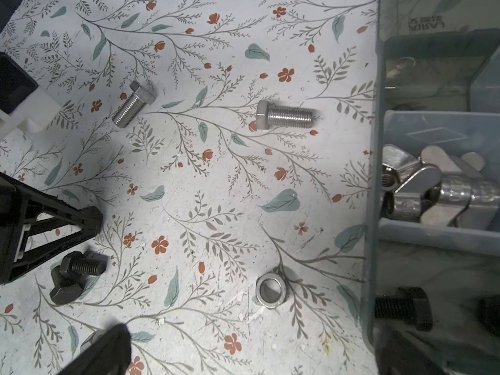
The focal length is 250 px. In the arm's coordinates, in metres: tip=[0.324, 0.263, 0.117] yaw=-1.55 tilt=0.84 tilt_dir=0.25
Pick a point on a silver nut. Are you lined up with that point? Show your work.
Silver nut: pixel (271, 291)
Where the gripper would land if it went straight down: (283, 314)
Error right in the image ≈ -0.007 m
Error up in the image ≈ 0.016 m
Image right, in the arm's axes = (cos(yaw), sin(yaw)) = (cos(-1.55), sin(-1.55)) = (0.021, -1.000)
Image up, in the arm's axes = (-sin(yaw), cos(yaw)) = (1.000, 0.021)
Move = error right × image right + error up × image up = -0.007 × (0.021, -1.000) + 0.016 × (1.000, 0.021) = (0.016, 0.007) m
New position = tip + move = (0.324, 0.263) + (0.016, 0.007) = (0.340, 0.270) m
Distance to move = √(0.016² + 0.007²) = 0.017 m
Lined up (within 0.02 m)? 0.017 < 0.02, so yes
